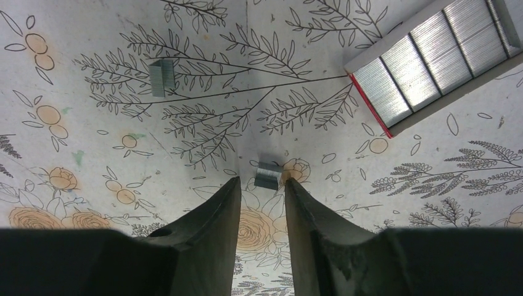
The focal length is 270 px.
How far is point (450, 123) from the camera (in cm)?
12.7
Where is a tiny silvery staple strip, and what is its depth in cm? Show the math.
Location: (269, 172)
Opposite edges: (256, 173), (280, 179)
Span in the image = sqrt((280 - 256)^2 + (179 - 173)^2) = 25 px
Physical span ≈ 1.3 cm
Depth = focal length * physical span / span in the image = 270 * 1.3 / 25 = 14.0 cm
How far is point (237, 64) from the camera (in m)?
0.12
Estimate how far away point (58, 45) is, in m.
0.12
